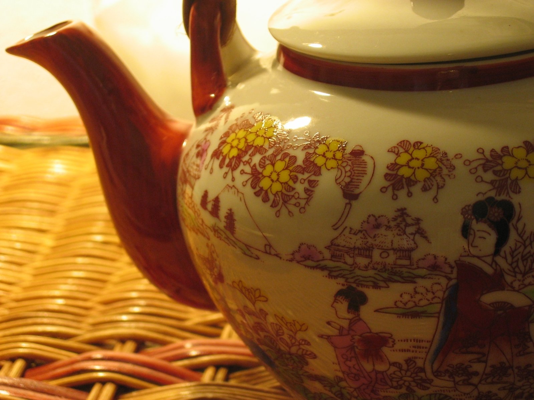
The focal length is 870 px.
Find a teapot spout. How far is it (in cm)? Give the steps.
Pixel: (126, 153)
Edge pixels: (66, 21), (201, 307)
Span in the image = √((201 − 66)² + (307 − 21)²) = 316 px
Actual span ≈ 8.5 cm
Depth = focal length × actual span ÷ span in the image = 870 × 8.5 ÷ 316 = 23.4 cm
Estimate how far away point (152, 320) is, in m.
0.297
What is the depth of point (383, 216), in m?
0.180
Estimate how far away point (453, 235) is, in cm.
17.8
